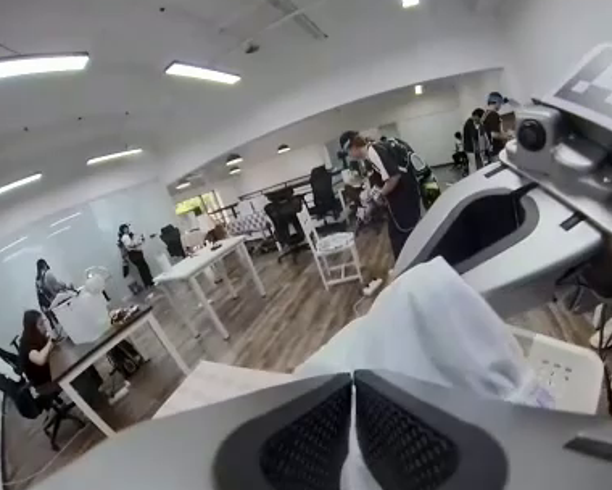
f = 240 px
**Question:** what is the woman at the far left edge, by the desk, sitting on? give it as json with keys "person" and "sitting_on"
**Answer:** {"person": "woman at the far left", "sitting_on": "black office chair"}

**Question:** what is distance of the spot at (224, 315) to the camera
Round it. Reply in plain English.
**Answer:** Looks like 9 ft.

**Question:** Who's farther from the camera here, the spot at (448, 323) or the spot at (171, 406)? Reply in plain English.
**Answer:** My answer is the spot at (171, 406).

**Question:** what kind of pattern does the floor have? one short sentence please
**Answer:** the floor has a brown wood-plank pattern.

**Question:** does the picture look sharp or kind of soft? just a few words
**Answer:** kind of soft and blurry

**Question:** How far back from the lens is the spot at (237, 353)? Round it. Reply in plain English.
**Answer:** About 7 ft.

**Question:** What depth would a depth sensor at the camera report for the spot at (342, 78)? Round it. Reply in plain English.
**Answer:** 12 ft, roughly.

